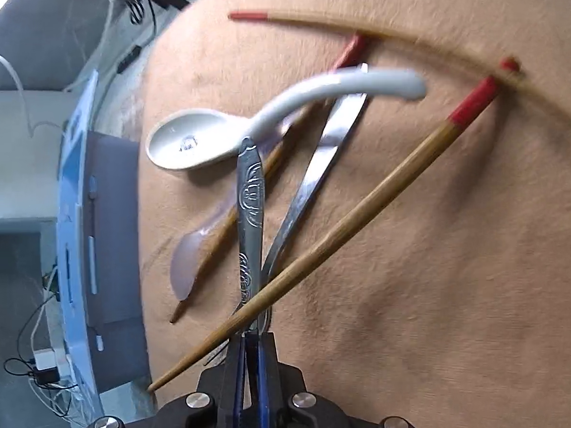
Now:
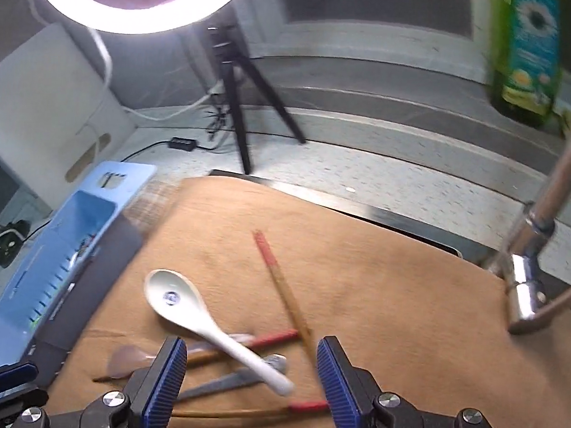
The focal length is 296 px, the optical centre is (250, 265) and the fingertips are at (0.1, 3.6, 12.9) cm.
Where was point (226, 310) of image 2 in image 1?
[258, 95]
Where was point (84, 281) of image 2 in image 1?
[103, 225]
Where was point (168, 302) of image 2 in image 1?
[186, 149]
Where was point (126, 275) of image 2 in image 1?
[140, 180]
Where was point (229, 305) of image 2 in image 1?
[257, 88]
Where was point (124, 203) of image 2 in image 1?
[87, 123]
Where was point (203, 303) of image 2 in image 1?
[225, 113]
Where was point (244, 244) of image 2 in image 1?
[228, 33]
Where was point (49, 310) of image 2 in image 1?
[86, 284]
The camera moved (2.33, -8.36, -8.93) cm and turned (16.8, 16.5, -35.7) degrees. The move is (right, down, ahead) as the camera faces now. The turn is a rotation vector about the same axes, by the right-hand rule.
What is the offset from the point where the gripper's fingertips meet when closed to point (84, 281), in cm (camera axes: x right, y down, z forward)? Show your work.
Match in image 1: (103, 225)
Lens distortion: too large to triangulate
Estimated depth ≈ 29.7 cm
Right of the camera ≈ -18.9 cm
Down from the camera ≈ 1.8 cm
Offset = (right, down, depth) − fingertips = (-18.9, 1.8, 29.7) − (0.1, 3.6, 12.9) = (-19.0, -1.8, 16.8) cm
Between the fingers? no
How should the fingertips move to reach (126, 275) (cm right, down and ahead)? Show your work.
Match in image 1: (140, 180)
Lens distortion: too large to triangulate
Estimated depth ≈ 31.6 cm
Right of the camera ≈ -14.1 cm
Down from the camera ≈ 1.1 cm
Offset = (right, down, depth) − fingertips = (-14.1, 1.1, 31.6) − (0.1, 3.6, 12.9) = (-14.2, -2.5, 18.7) cm
Between the fingers? no
